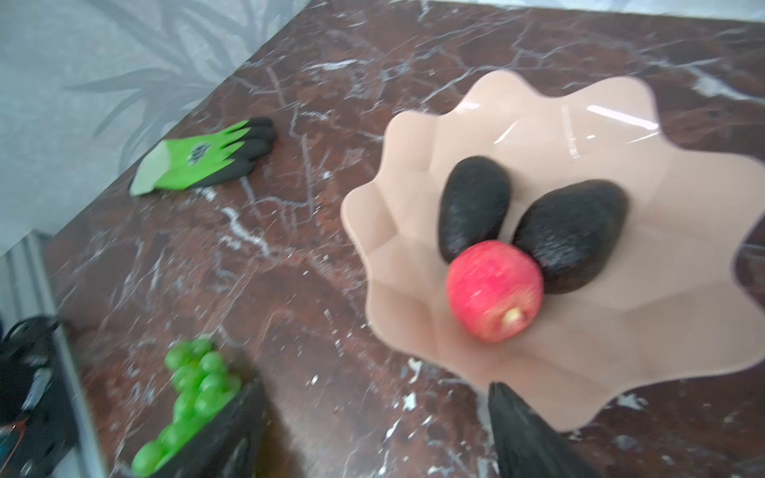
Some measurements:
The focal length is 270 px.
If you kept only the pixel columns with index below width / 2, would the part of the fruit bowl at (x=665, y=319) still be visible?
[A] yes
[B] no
[B] no
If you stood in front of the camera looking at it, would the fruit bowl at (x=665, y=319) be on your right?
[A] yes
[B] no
[B] no
